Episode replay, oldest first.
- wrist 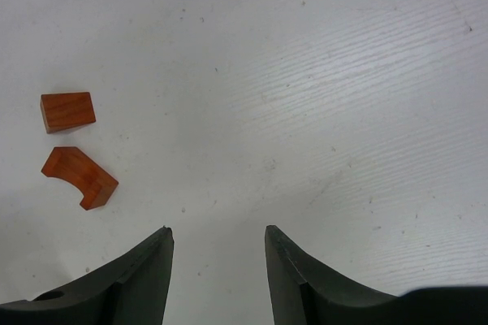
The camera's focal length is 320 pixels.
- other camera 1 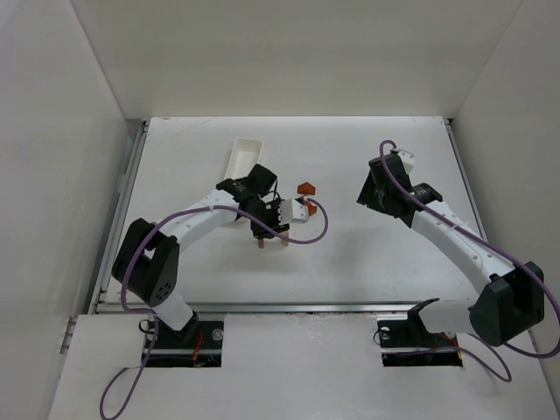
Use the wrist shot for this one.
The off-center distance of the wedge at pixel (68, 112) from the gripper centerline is 14.4 cm left.
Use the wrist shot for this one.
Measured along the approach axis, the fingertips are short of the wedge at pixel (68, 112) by 16.7 cm.
